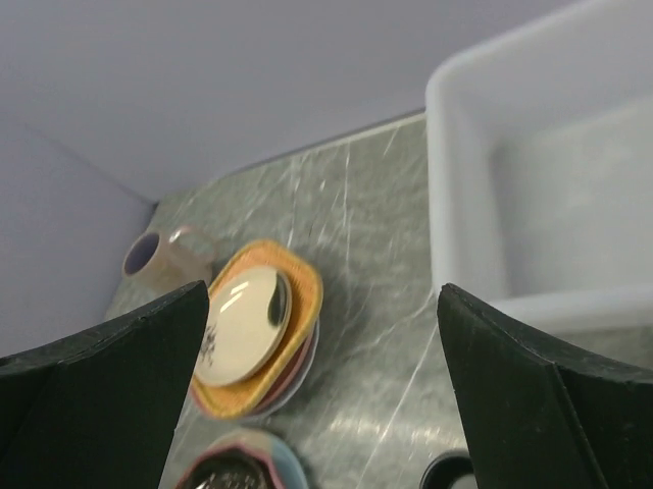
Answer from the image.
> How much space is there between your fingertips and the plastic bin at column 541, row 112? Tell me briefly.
Roughly 42.6 centimetres.
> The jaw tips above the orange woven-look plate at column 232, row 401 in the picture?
Yes.
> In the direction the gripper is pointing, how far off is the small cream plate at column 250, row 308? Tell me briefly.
Close to 17.6 centimetres.
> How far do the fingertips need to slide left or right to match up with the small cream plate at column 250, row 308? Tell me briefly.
Roughly 10.1 centimetres left.
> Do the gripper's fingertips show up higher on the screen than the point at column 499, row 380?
Yes.
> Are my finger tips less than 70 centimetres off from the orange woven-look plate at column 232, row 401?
Yes.
